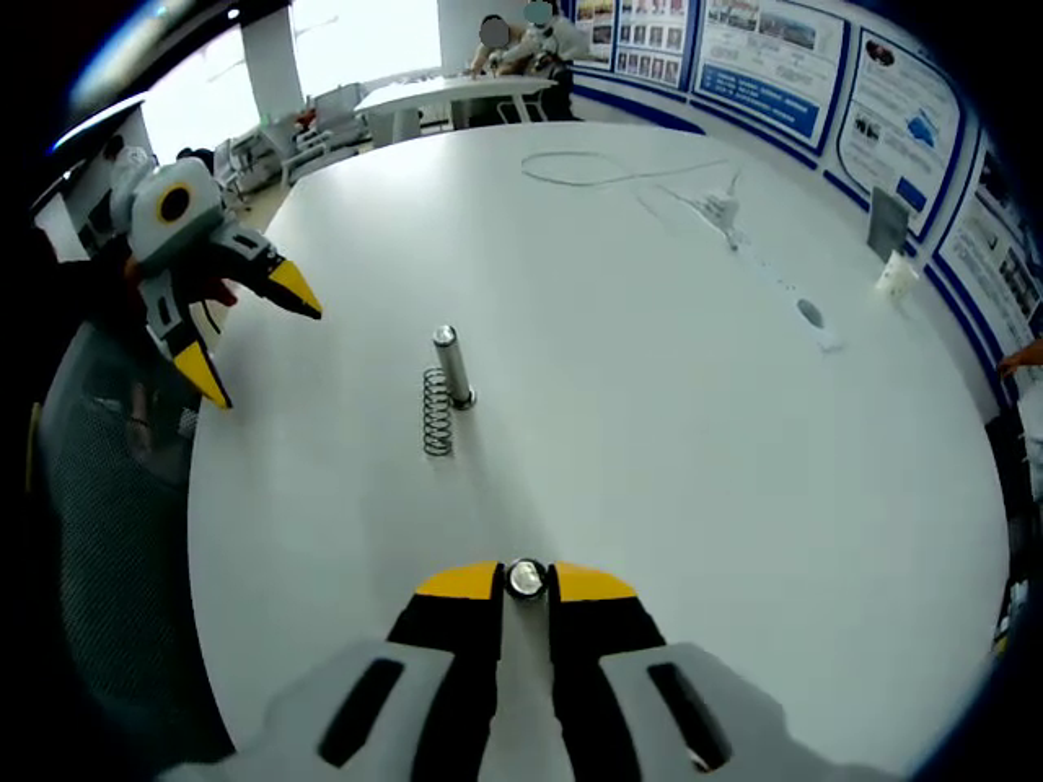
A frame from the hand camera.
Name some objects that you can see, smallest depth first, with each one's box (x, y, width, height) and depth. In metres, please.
metal spring: [422, 368, 31, 88], 0.192 m
white table: [189, 122, 818, 649], 0.220 m
white power strip: [730, 231, 114, 123], 0.272 m

